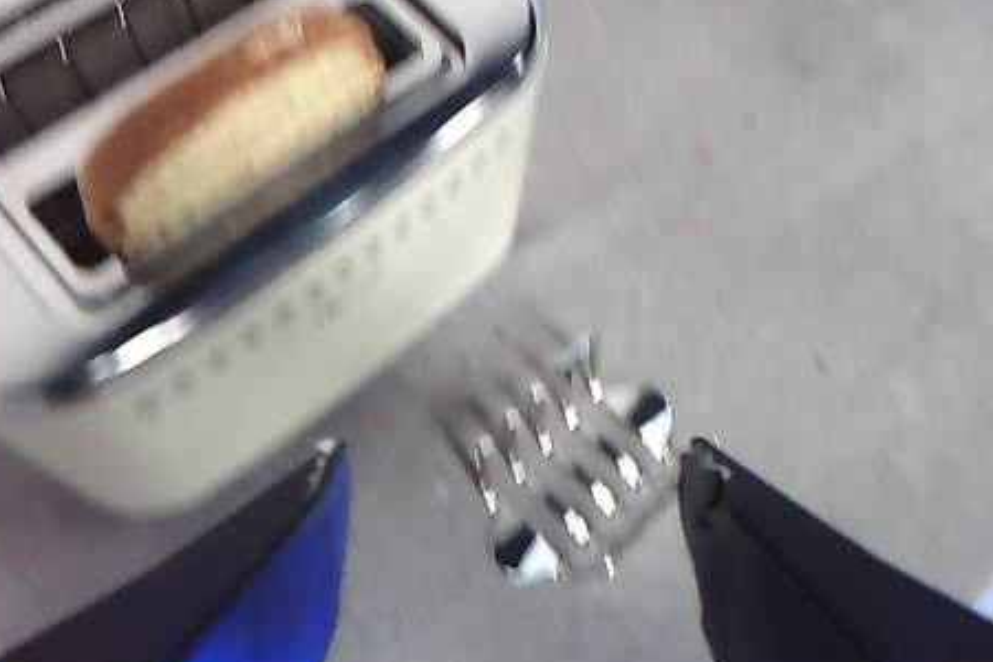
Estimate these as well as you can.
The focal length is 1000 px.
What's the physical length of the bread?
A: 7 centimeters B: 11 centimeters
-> B: 11 centimeters
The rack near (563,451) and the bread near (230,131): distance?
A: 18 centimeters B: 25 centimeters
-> B: 25 centimeters
